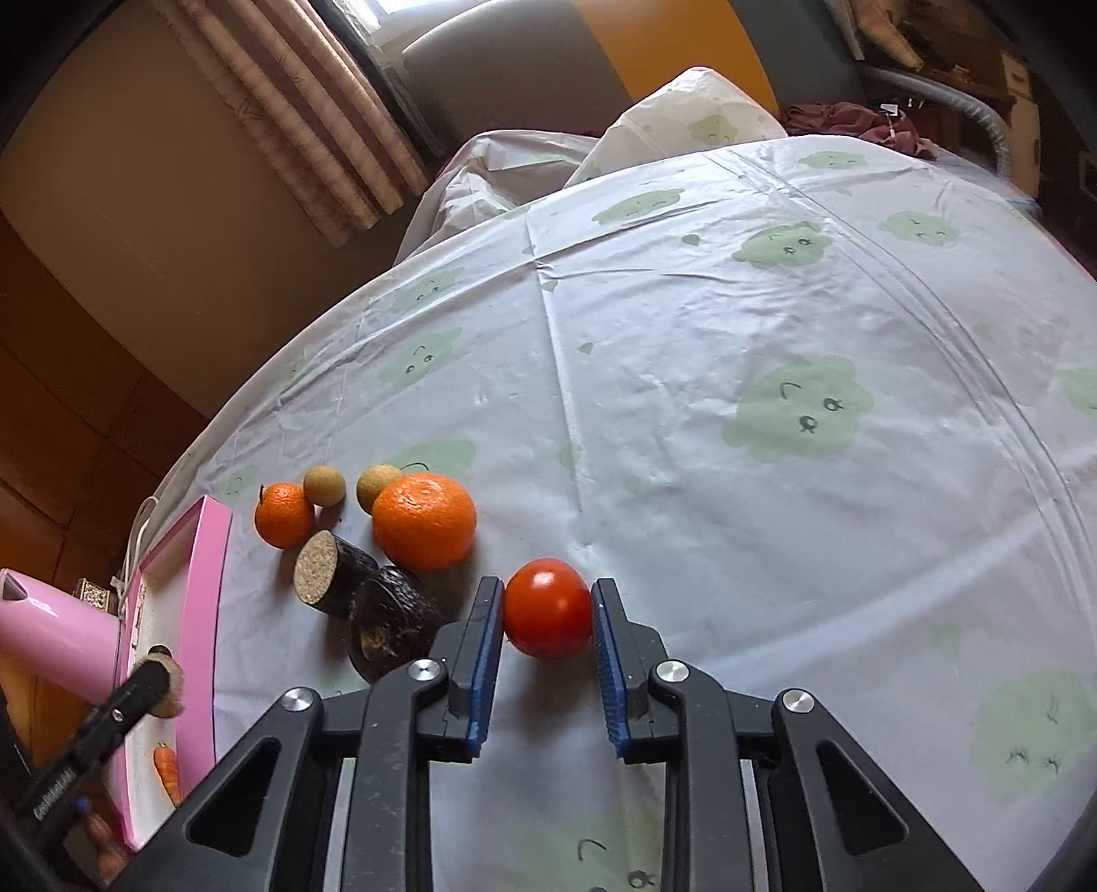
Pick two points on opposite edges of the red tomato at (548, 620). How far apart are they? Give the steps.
True size ~ 3.0 cm
Edge pixels: (548, 558), (548, 659)
Size in pixels = 659 - 558 = 101 px
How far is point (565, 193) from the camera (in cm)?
32.3
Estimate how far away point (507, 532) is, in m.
0.162
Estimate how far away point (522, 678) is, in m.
0.127
